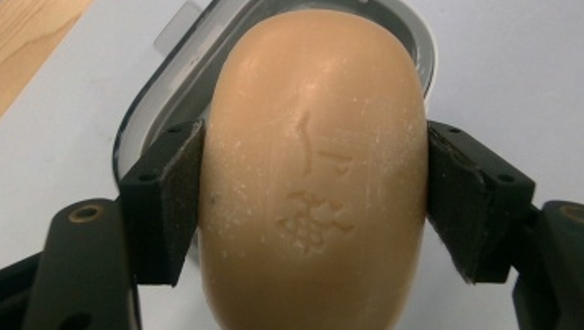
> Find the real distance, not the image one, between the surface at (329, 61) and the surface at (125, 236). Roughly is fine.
2 inches
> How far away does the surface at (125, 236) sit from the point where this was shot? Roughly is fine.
3 inches
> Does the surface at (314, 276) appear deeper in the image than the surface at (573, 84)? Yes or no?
No
